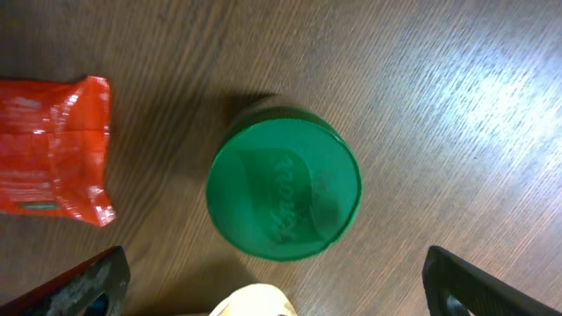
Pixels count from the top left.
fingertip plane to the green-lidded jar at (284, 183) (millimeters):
31
